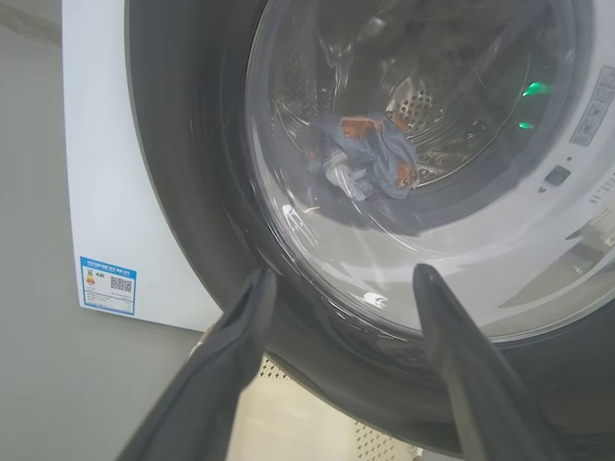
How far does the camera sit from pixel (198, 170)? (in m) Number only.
0.333
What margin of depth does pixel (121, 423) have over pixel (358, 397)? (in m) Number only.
0.155
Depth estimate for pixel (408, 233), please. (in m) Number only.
0.431
